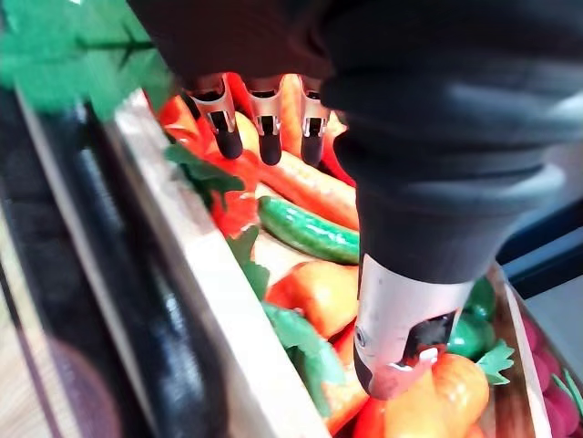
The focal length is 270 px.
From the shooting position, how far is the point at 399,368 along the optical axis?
0.080 m

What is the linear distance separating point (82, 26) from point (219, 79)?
61 millimetres

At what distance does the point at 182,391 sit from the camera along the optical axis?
0.259 ft

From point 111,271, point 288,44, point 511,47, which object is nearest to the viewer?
point 511,47

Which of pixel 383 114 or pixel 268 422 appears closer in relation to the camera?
pixel 383 114

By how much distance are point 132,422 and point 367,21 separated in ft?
0.368

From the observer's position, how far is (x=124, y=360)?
83 millimetres

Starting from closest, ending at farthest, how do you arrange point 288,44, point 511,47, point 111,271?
1. point 511,47
2. point 288,44
3. point 111,271

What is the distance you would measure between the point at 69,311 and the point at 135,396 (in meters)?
0.035

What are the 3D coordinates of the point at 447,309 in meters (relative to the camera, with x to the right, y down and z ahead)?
(0.037, 0.020, 0.068)

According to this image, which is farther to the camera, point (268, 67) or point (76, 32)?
point (76, 32)

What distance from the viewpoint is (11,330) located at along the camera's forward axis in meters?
0.085

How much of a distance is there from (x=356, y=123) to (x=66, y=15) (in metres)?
0.127

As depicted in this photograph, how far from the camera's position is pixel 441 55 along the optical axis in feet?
0.141

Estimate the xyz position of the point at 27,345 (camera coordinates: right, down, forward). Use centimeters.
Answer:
(-8.5, 3.7, 8.4)

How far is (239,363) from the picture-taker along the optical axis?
0.079m

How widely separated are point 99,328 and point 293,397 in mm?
66

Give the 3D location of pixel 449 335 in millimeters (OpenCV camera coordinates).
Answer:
(41, 29, 75)

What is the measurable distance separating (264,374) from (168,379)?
0.092 ft

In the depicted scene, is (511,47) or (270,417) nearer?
(511,47)

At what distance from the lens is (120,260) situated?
92mm

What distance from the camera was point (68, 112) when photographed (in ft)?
0.343

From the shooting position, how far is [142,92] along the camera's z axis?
115mm
